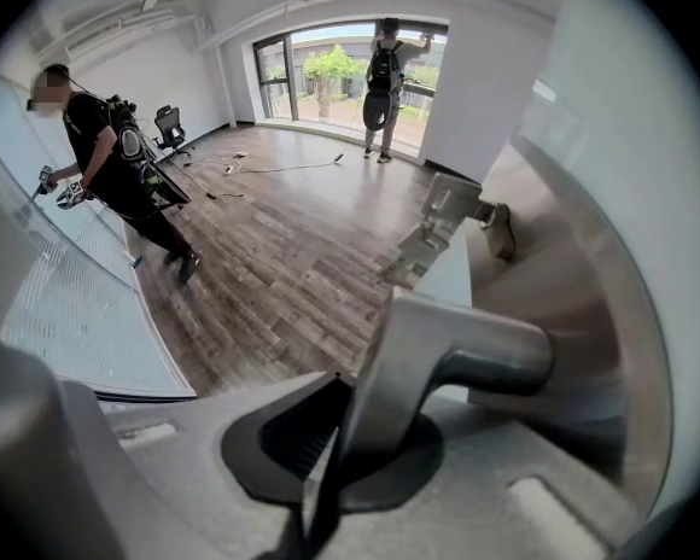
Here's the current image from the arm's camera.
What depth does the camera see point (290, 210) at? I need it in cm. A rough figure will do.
149 cm

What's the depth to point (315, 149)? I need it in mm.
2146 mm

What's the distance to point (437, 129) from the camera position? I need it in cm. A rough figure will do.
162 cm

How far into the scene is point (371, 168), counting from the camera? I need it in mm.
1927 mm

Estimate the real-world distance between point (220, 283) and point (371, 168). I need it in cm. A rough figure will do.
194 cm

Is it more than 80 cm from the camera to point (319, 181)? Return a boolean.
True

